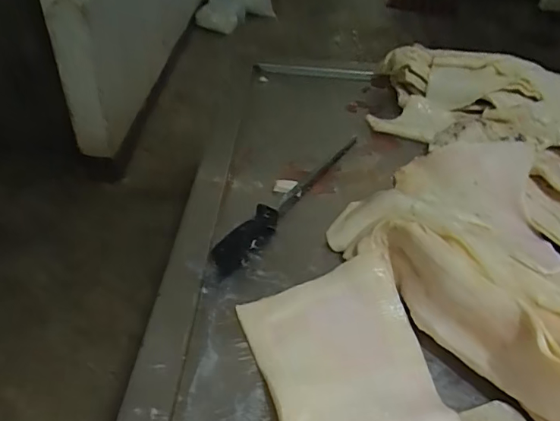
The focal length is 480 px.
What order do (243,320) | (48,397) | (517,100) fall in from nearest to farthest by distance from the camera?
(243,320) < (517,100) < (48,397)

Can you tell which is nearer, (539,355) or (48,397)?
(539,355)

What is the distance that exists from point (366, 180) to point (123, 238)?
1.112m

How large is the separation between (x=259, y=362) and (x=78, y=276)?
47.78 inches

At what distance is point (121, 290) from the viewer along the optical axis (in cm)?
152.9

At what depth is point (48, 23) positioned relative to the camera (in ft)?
4.801

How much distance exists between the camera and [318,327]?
55.5 cm

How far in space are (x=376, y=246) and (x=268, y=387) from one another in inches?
8.74

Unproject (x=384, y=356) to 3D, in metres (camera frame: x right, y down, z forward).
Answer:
(0.114, 0.158, 0.522)

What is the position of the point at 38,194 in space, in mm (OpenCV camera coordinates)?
(-865, -58, 1712)

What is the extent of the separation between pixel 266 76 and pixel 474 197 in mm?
499

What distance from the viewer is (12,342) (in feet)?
4.537

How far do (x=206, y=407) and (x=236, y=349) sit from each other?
0.243 feet

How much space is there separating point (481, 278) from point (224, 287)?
30.5 centimetres

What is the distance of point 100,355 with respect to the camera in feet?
4.504

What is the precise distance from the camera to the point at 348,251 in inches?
25.37

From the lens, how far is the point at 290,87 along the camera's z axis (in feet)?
3.336

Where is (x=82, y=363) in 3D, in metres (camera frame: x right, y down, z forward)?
(-0.558, 0.431, 1.350)

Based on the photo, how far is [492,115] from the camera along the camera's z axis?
2.861ft

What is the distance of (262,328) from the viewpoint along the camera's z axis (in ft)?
1.834

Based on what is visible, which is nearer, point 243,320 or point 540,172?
point 243,320

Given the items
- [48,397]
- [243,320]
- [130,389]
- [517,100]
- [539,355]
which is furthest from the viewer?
[48,397]

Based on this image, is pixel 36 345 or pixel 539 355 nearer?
pixel 539 355
